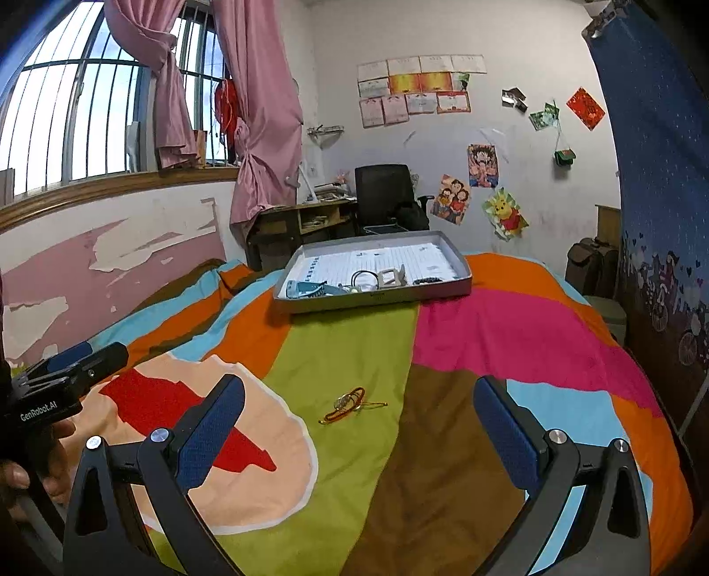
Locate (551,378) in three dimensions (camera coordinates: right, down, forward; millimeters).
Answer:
(271, 110, 296)

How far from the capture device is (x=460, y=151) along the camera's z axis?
6.122 feet

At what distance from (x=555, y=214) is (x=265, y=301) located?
2313 millimetres

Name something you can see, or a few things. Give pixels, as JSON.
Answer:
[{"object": "red-gold bracelet", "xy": [352, 404]}]

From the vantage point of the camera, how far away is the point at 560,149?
1516 millimetres

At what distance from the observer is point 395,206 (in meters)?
1.81

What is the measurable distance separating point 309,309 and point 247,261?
1177mm

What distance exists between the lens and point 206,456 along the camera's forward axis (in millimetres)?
68

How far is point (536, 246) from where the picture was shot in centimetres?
189.9

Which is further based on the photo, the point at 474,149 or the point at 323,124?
the point at 323,124

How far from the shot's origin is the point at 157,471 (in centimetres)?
4.5

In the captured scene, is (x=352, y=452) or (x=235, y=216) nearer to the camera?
(x=352, y=452)

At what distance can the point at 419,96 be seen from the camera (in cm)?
177.9

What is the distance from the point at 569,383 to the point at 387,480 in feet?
0.91

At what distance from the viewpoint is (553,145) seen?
60.26 inches

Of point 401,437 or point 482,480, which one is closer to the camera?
point 482,480

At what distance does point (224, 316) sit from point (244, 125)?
135.3 cm

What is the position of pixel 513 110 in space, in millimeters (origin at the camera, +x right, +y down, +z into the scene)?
(1288, -1547, 1547)
